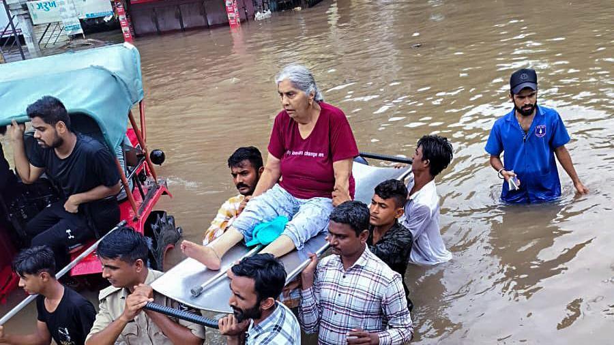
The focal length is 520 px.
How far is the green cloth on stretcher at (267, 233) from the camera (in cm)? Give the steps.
Endpoints: (245, 243), (288, 221)
Real size ≈ 36.4 cm
Size in pixels = √((288 - 245)² + (243 - 221)²) = 48 px
Depth = focal length × real size / size in pixels = 520 × 36.4 / 48 = 394.3 cm
